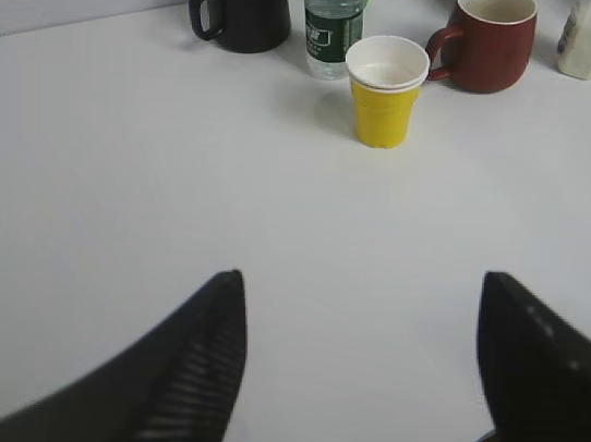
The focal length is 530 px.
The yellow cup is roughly 6 cm across.
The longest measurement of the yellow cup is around 10 cm.
